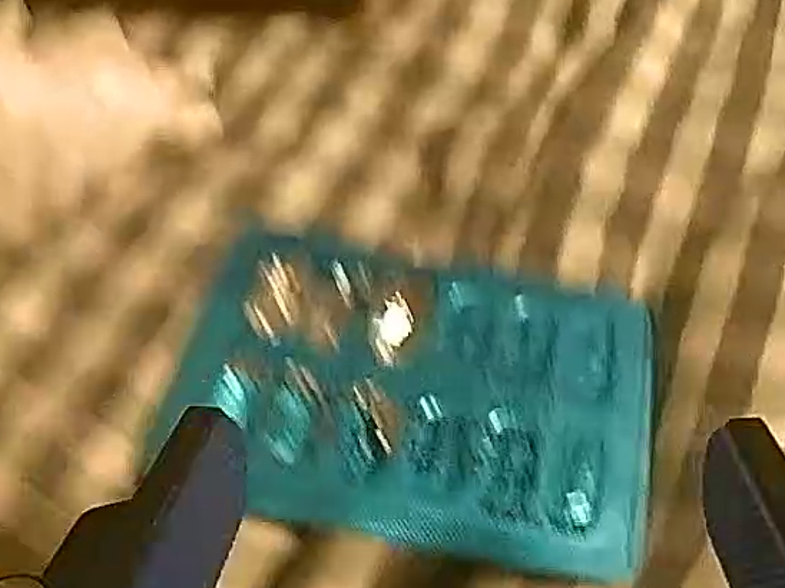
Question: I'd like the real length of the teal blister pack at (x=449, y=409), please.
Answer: 9.4 centimetres.

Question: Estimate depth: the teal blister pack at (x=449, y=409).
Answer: 16.6 centimetres.

